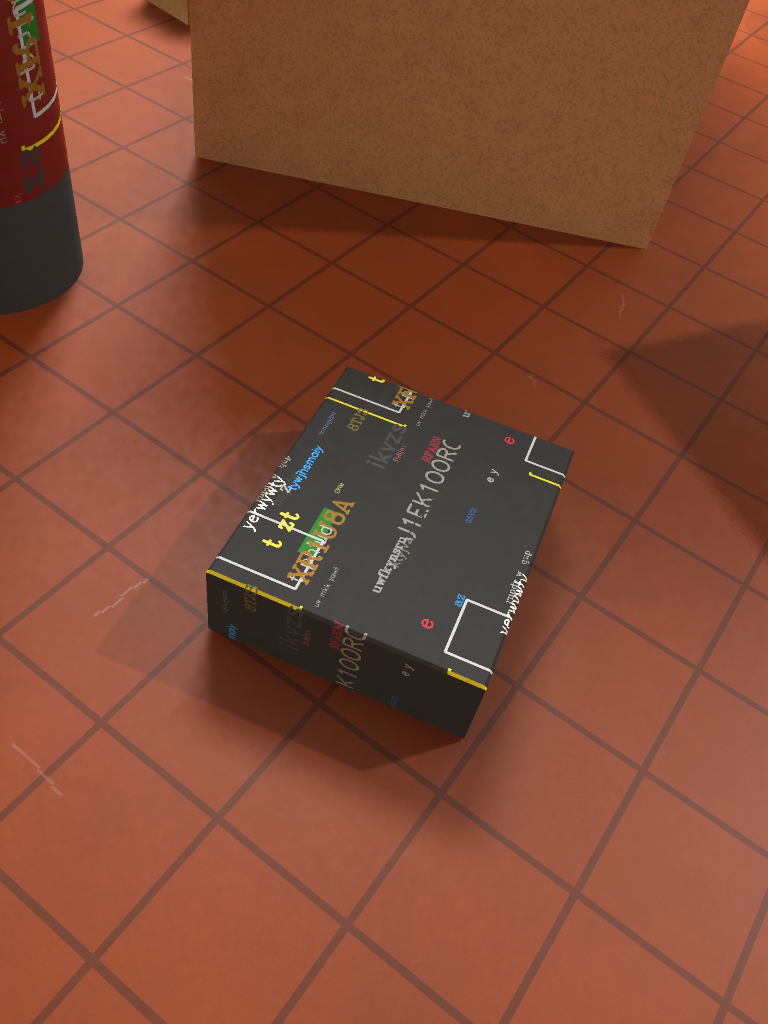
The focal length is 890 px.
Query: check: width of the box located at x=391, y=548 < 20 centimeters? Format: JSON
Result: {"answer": true}
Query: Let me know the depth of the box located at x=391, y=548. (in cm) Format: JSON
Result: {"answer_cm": 22.8}
